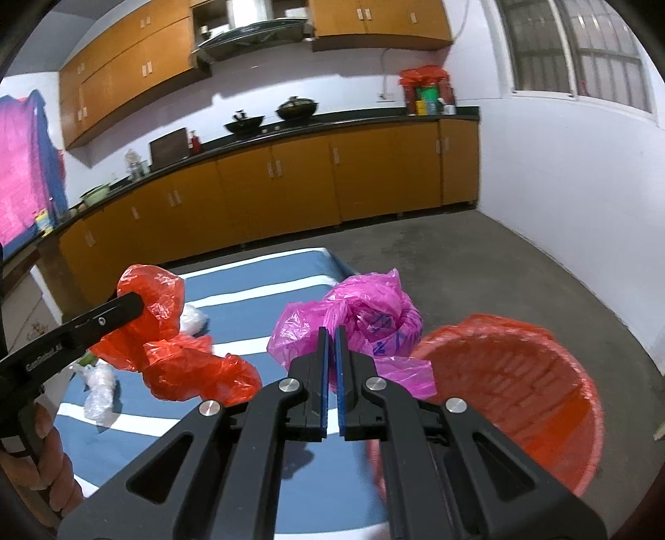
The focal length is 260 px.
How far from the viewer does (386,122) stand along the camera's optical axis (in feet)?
4.80

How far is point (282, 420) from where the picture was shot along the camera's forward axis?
2.48 inches

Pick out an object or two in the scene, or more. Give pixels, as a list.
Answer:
- green bowl [96,192]
- range hood [253,33]

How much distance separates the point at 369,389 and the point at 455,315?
1.05 m

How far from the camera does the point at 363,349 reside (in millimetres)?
132

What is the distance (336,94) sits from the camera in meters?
1.78

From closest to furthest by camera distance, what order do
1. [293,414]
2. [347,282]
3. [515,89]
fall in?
[293,414] → [347,282] → [515,89]

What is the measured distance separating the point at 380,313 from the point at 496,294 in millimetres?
1160

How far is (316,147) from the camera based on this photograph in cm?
151.1

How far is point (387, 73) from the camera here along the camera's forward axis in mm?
1704

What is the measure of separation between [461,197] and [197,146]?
2.23 meters

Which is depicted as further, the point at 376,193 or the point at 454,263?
the point at 376,193

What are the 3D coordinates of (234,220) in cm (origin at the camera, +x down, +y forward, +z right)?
(-34.8, 168.7, -68.5)

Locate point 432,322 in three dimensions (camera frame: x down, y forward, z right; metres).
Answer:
(0.213, 0.973, 0.406)

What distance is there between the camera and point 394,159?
1604 millimetres

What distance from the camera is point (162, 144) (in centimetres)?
171.4

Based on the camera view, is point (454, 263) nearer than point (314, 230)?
Yes

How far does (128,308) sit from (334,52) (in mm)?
2359
